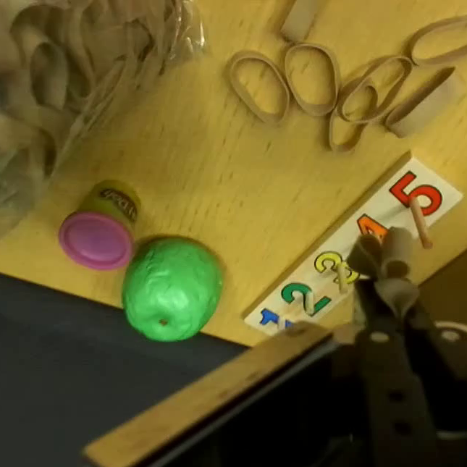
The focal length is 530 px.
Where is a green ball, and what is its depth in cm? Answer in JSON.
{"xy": [172, 283], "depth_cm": 38.6}
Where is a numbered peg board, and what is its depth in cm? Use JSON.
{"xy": [414, 182], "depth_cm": 37.4}
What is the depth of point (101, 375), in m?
0.497
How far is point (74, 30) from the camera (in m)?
0.220
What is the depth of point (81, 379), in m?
0.490
